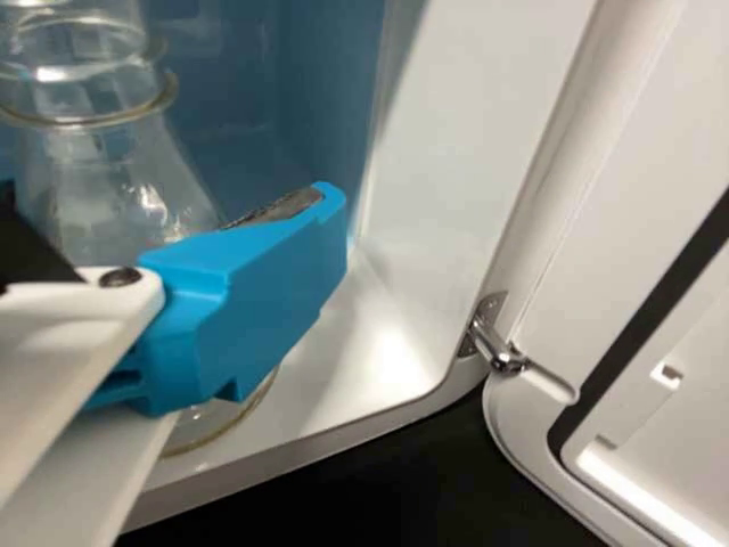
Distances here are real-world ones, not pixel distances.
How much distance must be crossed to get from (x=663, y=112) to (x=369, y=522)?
16.1 centimetres

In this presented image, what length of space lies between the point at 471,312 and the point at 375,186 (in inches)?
2.66

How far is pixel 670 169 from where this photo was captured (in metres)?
0.114

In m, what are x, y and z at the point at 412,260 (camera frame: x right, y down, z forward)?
(0.020, -0.005, 0.188)

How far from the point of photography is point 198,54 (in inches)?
10.17

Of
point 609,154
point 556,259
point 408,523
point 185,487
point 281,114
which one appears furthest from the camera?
point 281,114

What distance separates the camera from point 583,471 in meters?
0.171

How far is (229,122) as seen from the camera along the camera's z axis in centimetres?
29.0

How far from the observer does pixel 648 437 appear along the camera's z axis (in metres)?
0.155

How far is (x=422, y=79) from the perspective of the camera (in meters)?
0.158

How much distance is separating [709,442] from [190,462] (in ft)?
0.515

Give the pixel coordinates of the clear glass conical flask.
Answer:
(91, 171)

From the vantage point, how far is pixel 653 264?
0.413 ft

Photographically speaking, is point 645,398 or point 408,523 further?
point 408,523

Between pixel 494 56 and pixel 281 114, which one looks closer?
pixel 494 56

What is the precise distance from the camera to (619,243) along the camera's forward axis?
129 mm

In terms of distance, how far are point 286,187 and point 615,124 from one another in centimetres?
17.8

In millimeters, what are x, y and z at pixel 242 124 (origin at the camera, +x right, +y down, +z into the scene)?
(-69, -88, 293)
